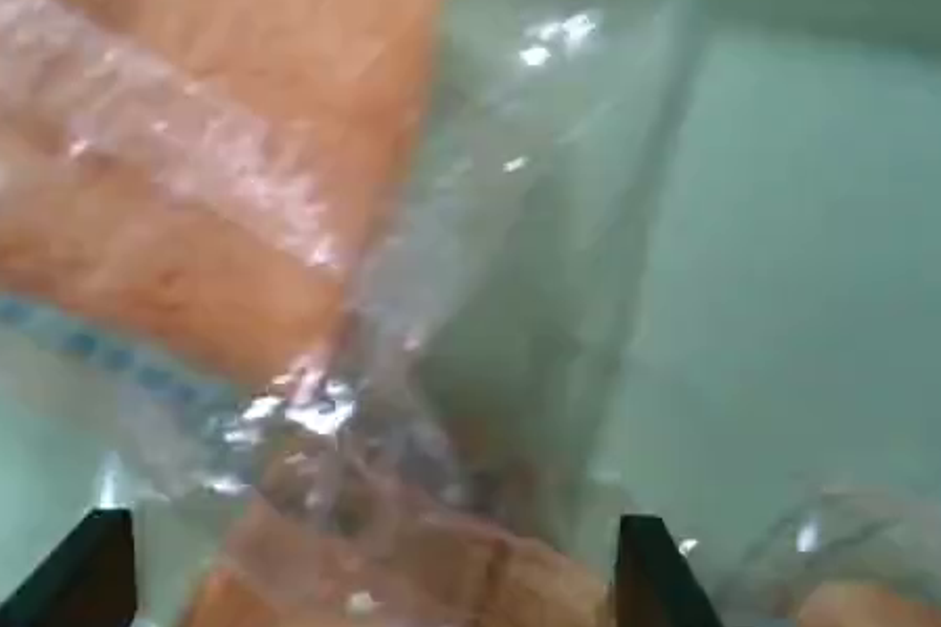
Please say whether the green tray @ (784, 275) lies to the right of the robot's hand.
yes
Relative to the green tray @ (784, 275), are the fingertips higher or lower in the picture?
lower
